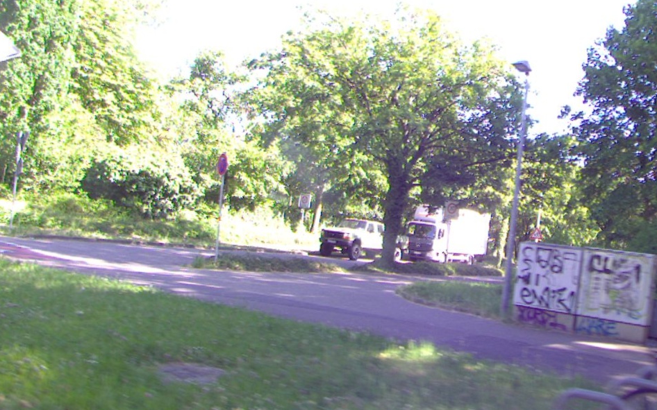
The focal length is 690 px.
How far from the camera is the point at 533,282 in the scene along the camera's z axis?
1143 cm

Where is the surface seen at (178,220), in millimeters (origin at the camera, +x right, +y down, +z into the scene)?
(-7149, 805, 35898)

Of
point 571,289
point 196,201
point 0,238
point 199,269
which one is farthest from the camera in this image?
point 196,201

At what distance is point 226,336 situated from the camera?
740 cm

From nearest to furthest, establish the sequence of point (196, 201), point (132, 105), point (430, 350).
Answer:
1. point (430, 350)
2. point (196, 201)
3. point (132, 105)

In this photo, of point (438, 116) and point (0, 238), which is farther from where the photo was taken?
point (438, 116)

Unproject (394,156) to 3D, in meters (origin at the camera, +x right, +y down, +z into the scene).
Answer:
(2.55, -1.74, 25.79)

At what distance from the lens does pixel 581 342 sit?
1010cm

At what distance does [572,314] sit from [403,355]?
5.25 metres

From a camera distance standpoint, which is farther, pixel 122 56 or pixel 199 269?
pixel 122 56

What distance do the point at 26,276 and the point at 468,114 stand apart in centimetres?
1930

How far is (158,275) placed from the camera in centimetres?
1575

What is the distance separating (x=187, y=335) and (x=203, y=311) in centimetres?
190

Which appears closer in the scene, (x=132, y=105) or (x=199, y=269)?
(x=199, y=269)

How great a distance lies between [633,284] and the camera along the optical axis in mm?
10348

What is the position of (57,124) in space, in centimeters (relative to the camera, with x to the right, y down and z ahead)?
(-1123, -321, 3215)

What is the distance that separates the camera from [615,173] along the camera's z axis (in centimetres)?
2217

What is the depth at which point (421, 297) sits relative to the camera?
1426 centimetres

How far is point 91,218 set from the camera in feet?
107

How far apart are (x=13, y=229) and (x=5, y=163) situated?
10368 mm

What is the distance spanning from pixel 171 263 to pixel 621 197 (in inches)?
529

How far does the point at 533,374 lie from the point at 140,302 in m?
5.36

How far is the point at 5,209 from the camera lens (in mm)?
28918
